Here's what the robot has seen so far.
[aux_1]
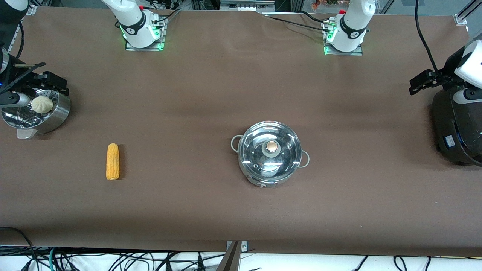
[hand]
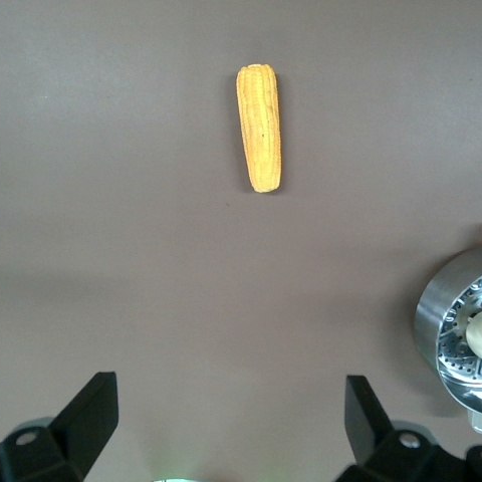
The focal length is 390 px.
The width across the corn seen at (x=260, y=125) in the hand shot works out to 0.05 meters.
